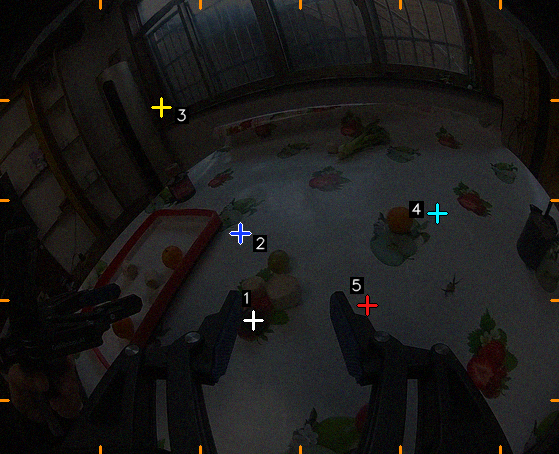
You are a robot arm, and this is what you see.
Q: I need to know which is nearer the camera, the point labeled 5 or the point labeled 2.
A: the point labeled 5
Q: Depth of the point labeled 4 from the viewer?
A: 0.256 m
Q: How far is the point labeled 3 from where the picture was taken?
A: 1.578 m
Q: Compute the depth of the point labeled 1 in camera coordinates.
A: 0.200 m
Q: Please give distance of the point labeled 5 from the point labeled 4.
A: 0.184 m
